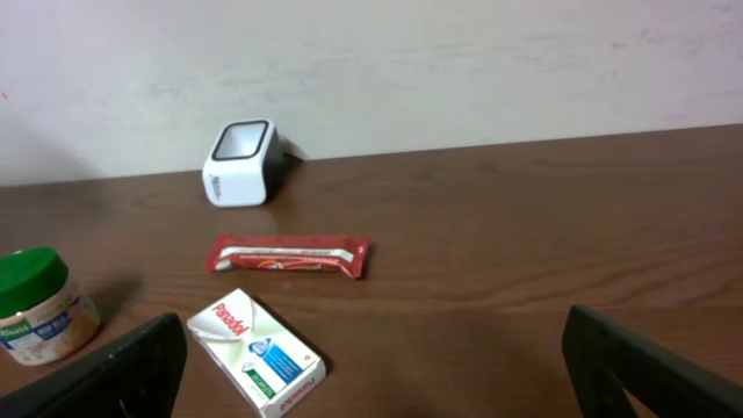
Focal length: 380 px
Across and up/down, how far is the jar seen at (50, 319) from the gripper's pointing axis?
left: 260 millimeters, then down: 139 millimeters
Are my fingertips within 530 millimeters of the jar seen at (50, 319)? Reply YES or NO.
YES
